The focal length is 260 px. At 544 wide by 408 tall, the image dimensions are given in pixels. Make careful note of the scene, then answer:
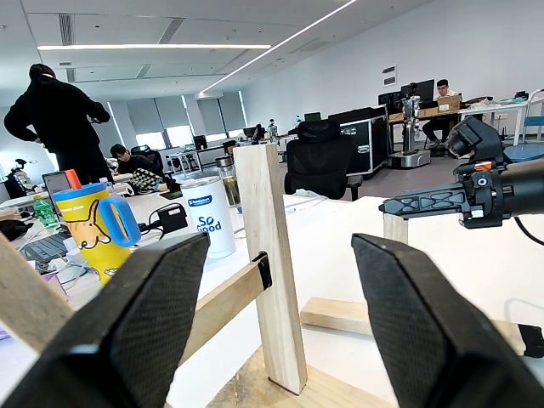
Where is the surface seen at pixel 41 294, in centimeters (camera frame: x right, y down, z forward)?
(-9.6, 2.9, 10.3)

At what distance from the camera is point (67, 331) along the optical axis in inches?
1.97

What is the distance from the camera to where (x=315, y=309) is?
1.070ft

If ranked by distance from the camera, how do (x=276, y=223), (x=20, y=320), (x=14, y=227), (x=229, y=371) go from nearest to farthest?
1. (x=20, y=320)
2. (x=276, y=223)
3. (x=229, y=371)
4. (x=14, y=227)

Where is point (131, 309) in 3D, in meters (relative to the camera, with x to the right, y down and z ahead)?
(-0.031, 0.019, 0.055)

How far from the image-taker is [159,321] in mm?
65

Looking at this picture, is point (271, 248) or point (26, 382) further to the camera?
point (271, 248)

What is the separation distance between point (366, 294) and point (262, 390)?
20.2 cm

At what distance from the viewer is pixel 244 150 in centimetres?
21.6

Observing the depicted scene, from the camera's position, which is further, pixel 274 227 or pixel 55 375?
pixel 274 227

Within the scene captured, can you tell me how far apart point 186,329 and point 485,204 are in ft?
0.879

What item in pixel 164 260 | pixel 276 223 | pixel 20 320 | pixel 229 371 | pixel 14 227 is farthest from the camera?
pixel 14 227

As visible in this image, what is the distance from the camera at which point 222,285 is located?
7.35 inches

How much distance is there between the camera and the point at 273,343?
235mm

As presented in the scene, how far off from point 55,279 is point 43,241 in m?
0.544

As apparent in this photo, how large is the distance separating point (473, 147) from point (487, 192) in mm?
43

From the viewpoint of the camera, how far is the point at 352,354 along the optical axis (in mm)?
279

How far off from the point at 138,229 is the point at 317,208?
18.37 inches

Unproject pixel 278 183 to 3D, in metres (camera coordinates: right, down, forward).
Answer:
(0.001, -0.033, 0.214)

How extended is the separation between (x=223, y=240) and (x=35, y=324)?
461 mm

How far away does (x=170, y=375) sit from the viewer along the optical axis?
0.230ft

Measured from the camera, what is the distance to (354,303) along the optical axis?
1.079 feet
